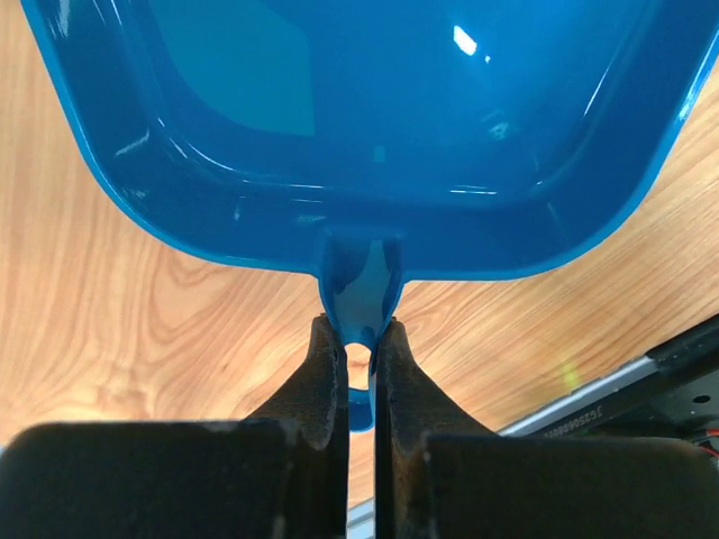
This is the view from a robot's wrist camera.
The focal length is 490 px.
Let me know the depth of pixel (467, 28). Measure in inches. ~4.2 in
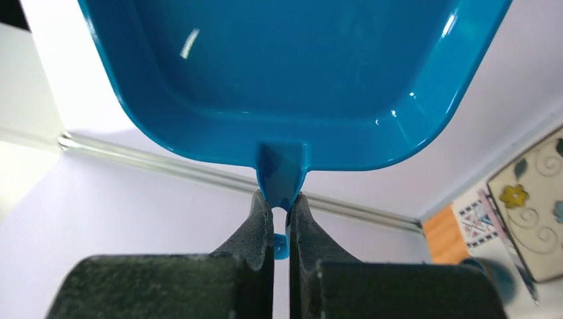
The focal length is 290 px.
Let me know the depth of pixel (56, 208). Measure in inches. ~23.2 in
